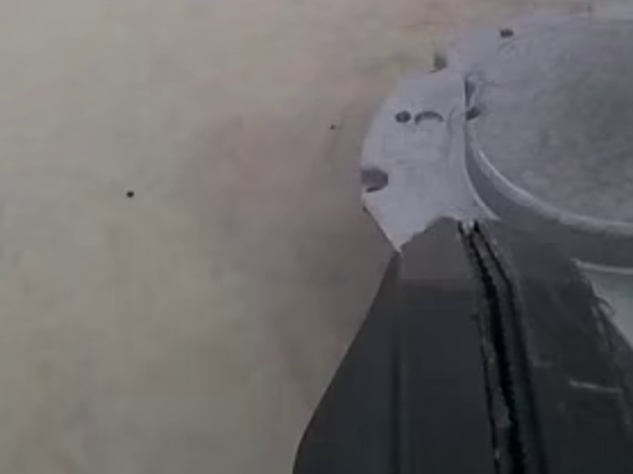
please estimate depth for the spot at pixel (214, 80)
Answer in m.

0.212 m

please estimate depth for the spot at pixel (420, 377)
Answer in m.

0.068 m

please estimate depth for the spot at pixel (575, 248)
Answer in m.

0.126 m

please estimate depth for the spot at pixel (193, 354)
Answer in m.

0.159 m

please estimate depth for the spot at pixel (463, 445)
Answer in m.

0.063 m

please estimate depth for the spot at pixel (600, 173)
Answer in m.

0.131 m

